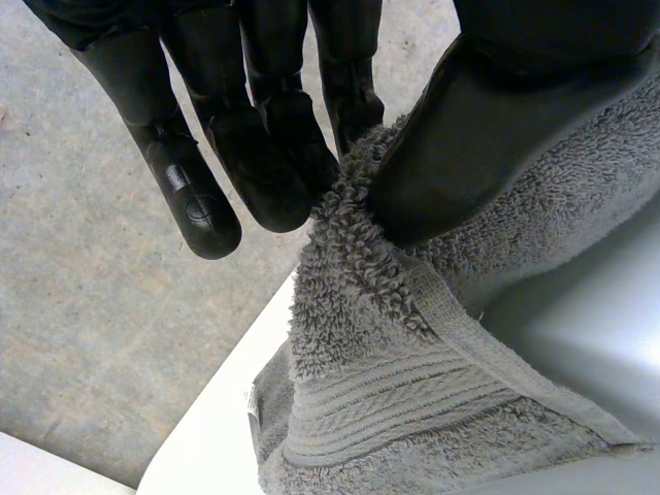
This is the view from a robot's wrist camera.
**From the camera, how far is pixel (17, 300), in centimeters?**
50.3 centimeters, roughly.

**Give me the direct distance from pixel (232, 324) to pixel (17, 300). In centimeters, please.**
Approximately 27.0 centimeters.

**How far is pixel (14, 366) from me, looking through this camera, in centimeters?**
Estimated at 51.2 centimeters.

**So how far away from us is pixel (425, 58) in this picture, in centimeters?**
It's roughly 65.4 centimeters from the lens.

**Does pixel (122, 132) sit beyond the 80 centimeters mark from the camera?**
Nope

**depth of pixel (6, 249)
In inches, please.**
Pixel (6, 249) sits about 19.4 inches away.

